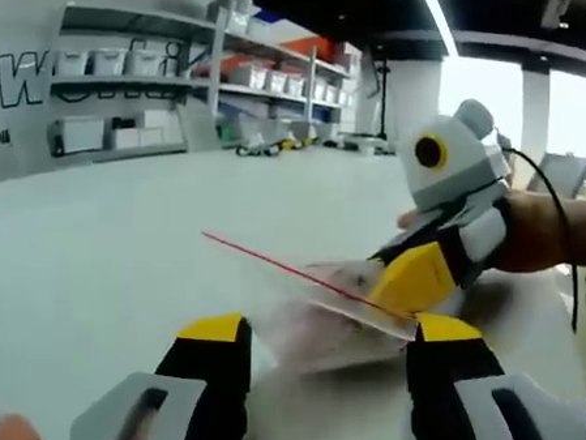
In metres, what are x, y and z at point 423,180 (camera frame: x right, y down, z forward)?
(0.101, -0.030, 0.198)

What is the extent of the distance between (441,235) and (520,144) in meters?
5.54

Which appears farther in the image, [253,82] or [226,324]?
[253,82]

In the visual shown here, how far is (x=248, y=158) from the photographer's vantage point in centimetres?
104.5

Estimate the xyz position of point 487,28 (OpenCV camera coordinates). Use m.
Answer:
(3.179, -3.214, 2.931)

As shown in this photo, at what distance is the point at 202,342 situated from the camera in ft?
0.27

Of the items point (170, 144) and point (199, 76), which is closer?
point (170, 144)

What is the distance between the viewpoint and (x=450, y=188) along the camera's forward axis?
18.4cm

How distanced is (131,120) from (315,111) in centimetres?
258.1

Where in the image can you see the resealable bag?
(330, 320)

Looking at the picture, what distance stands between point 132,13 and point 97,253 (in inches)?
89.28

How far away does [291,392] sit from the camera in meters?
0.12

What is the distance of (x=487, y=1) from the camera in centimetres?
222.0

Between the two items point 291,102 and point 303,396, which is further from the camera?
point 291,102

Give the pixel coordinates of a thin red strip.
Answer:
(265, 261)

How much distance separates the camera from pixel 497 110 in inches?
147.83

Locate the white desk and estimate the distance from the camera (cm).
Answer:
[102, 261], 22.7 cm

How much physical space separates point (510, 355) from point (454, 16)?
4.95 meters

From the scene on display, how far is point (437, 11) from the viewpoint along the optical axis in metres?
2.45

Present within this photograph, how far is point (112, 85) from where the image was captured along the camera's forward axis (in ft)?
5.47
